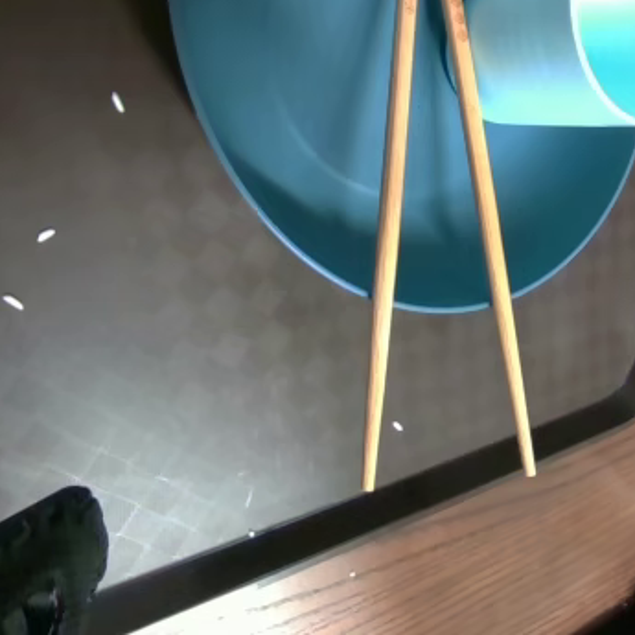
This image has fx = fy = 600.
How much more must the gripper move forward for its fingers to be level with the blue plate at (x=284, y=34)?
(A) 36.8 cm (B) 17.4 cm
B
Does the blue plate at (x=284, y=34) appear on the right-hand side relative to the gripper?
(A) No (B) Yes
A
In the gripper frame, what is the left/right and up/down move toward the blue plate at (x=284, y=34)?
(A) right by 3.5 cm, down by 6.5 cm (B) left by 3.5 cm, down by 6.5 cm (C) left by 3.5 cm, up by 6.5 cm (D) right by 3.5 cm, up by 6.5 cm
C
